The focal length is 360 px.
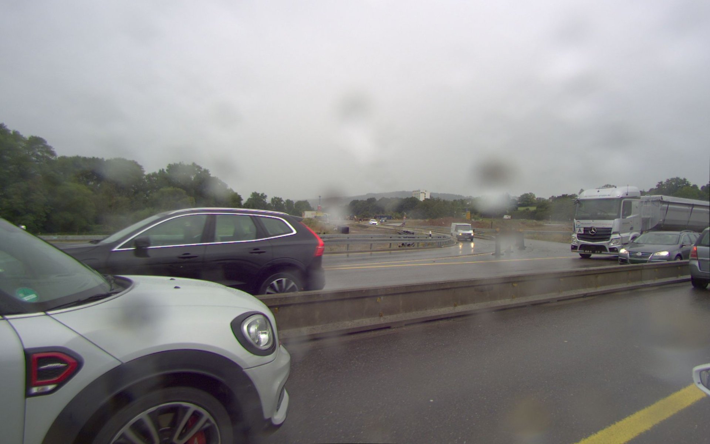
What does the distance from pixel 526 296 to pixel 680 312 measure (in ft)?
17.0

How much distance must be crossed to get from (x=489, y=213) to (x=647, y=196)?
8207 mm

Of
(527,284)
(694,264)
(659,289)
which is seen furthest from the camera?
(659,289)

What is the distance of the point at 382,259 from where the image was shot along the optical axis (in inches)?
575

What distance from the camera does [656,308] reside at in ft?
31.0

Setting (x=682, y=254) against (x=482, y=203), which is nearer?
(x=682, y=254)

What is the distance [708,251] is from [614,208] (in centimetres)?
1088

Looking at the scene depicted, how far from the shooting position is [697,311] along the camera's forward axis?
874cm

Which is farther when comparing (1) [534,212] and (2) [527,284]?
(1) [534,212]

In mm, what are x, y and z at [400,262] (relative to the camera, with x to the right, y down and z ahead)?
(1616, 1362, 13729)

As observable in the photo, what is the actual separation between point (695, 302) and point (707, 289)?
0.40 m

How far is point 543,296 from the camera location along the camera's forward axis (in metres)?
7.32

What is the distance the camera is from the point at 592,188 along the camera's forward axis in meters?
18.9

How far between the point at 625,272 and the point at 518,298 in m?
4.39

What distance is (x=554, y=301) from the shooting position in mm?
7268

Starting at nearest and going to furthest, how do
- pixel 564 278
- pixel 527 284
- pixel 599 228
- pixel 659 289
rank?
pixel 527 284 → pixel 564 278 → pixel 659 289 → pixel 599 228

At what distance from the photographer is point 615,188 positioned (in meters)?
18.1

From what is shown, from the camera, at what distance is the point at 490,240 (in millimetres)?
23388

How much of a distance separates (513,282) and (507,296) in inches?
10.7

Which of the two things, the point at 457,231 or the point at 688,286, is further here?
the point at 457,231

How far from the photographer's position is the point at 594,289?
322 inches

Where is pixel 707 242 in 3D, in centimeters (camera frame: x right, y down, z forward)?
(832, 40, 865)

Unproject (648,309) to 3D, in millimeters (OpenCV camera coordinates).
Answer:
(7589, 2132, 9496)
